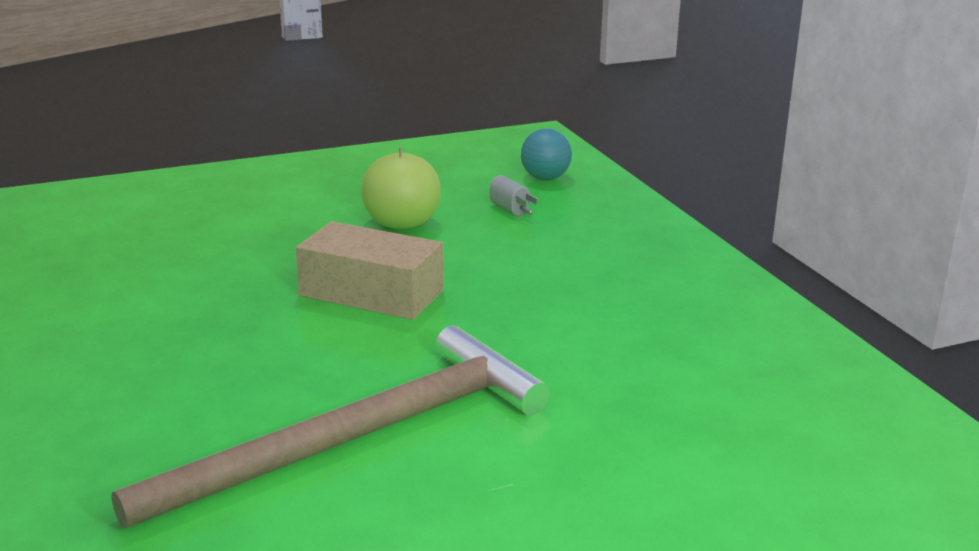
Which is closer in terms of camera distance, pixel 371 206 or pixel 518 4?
pixel 371 206

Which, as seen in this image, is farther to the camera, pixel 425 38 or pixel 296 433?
pixel 425 38

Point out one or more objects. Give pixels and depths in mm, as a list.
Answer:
- box (370, 269): 1017 mm
- plug (511, 196): 1214 mm

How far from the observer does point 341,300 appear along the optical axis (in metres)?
1.043

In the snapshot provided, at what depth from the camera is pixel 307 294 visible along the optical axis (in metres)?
1.055

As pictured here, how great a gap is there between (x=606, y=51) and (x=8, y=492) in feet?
11.553

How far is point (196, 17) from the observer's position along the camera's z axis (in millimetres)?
4494

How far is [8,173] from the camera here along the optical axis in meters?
3.150

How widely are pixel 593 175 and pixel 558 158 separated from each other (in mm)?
65

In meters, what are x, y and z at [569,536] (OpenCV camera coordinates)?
(0.051, 0.167, 0.761)

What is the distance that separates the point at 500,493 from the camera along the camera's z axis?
80.1 centimetres

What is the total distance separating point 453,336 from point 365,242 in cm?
15.1

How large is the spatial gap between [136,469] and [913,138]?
1868mm

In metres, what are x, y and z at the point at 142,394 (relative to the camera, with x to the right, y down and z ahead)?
(-0.265, 0.091, 0.909)

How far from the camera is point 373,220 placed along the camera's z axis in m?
1.215

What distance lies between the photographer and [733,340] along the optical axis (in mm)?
996

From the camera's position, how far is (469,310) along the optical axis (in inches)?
40.92

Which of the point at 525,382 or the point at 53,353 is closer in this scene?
the point at 525,382
